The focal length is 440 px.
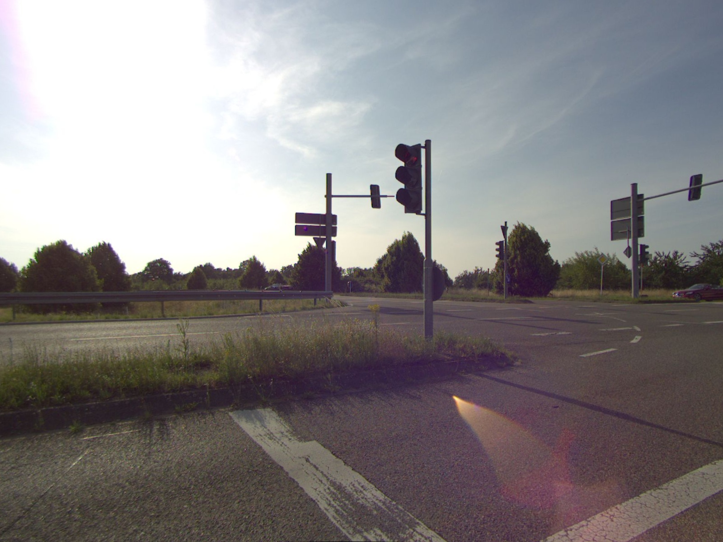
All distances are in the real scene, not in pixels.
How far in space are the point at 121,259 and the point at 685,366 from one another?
5957 centimetres

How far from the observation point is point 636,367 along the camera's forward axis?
718 cm

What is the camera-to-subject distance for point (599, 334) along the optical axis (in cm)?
1135

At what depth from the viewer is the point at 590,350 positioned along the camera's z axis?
8.80m

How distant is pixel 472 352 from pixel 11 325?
35.0 feet

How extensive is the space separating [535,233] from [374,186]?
26643 mm

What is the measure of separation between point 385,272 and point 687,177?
113ft

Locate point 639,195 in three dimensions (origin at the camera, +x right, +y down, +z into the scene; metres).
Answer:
(17.59, -4.58, 28.70)

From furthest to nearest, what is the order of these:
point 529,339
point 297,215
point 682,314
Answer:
point 297,215, point 682,314, point 529,339

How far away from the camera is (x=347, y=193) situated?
26.4 meters

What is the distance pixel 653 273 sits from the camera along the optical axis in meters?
67.8

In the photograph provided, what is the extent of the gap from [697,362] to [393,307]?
11490mm

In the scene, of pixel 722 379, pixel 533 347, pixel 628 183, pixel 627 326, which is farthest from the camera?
pixel 628 183

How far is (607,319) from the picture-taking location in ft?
49.1

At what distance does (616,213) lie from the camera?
30571 millimetres

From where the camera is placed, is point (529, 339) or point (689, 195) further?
point (689, 195)

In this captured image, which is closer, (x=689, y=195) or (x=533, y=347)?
(x=533, y=347)

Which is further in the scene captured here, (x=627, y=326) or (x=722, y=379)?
(x=627, y=326)

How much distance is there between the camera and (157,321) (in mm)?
11802

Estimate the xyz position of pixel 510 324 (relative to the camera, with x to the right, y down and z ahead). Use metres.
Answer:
(4.29, 1.49, 12.95)

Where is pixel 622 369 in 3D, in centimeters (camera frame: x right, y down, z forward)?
(412, 150, 714)

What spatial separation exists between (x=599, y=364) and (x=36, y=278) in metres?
41.1

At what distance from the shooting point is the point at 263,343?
606 centimetres
